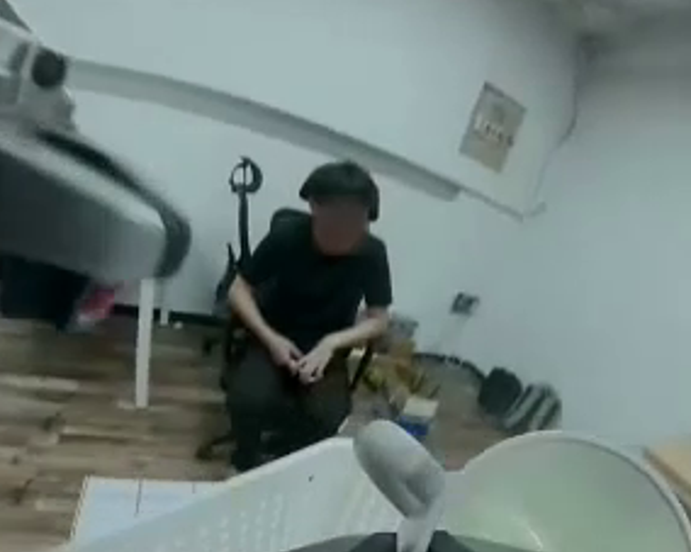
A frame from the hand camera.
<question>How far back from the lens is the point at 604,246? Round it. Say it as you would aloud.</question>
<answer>Two hundred twenty-one centimetres.</answer>
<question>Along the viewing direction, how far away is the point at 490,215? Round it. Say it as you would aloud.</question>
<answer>Two hundred eighty-five centimetres.</answer>
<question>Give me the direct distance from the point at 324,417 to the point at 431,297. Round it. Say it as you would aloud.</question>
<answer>One hundred ninety-six centimetres.</answer>
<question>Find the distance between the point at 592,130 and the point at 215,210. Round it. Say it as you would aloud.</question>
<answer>Two hundred seventy-eight centimetres.</answer>
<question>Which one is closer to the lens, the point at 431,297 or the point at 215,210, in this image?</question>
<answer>The point at 215,210.</answer>
